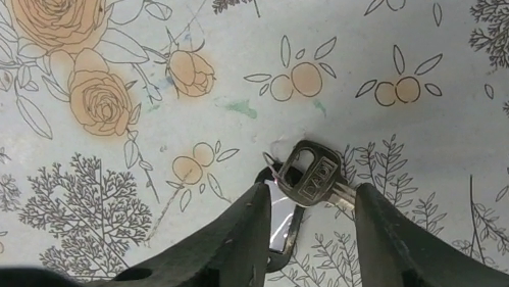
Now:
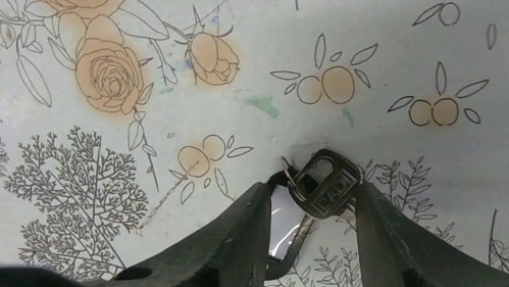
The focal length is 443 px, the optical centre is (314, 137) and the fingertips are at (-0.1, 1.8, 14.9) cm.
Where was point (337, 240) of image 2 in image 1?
[329, 225]
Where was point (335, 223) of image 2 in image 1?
[324, 208]
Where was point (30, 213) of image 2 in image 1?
[45, 241]
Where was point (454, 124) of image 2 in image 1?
[418, 99]
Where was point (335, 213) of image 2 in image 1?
[322, 199]
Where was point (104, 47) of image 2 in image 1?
[92, 77]
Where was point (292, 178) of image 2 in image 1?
[277, 171]
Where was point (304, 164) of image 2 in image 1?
[287, 157]
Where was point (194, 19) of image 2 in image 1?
[168, 40]
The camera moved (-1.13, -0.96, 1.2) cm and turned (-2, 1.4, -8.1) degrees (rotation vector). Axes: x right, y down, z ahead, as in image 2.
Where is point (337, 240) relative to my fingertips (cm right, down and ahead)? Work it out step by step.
In image 1: (329, 225)
Lens distortion: small
Without the rotation = (329, 225) rotated by (2, -1.4, 8.1) degrees = (307, 210)
Parallax in x = 307 − 337 = -30 px
Pixels from centre = 307 − 314 = -7 px
Depth = (focal length × move right − pixels from centre × move ahead) ÷ parallax = (443 × (-1.13) − (-7) × 1.2) ÷ (-30) = (-500.59 − (-8.4)) ÷ (-30) = -492.19 ÷ (-30) = 16.4 cm
Right of the camera = (x − centre x) × depth ÷ focal length = (337 − 314) × 16.4 ÷ 443 = 0.9 cm
Down from the camera = (y − centre y) × depth ÷ focal length = (240 − 137) × 16.4 ÷ 443 = 3.8 cm
From the fingertips = (right, down, depth) − fingertips = (0.9, 3.8, 16.4) − (-0.1, 1.8, 14.9) = (1.0, 2.0, 1.5) cm
Is that point where the fingertips would close? no
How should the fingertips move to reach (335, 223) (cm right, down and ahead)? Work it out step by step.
In image 1: (324, 208)
Lens distortion: small
Without the rotation = (324, 208) rotated by (2, -1.4, 8.1) degrees = (304, 192)
Parallax in x = 304 − 335 = -31 px
Pixels from centre = 304 − 314 = -10 px
Depth = (focal length × move right − pixels from centre × move ahead) ÷ parallax = (443 × (-1.13) − (-10) × 1.2) ÷ (-31) = (-500.59 − (-12)) ÷ (-31) = -488.59 ÷ (-31) = 15.8 cm
Right of the camera = (x − centre x) × depth ÷ focal length = (335 − 314) × 15.8 ÷ 443 = 0.7 cm
Down from the camera = (y − centre y) × depth ÷ focal length = (223 − 137) × 15.8 ÷ 443 = 3.1 cm
From the fingertips = (right, down, depth) − fingertips = (0.7, 3.1, 15.8) − (-0.1, 1.8, 14.9) = (0.8, 1.3, 0.9) cm
Is that point where the fingertips would close? maybe
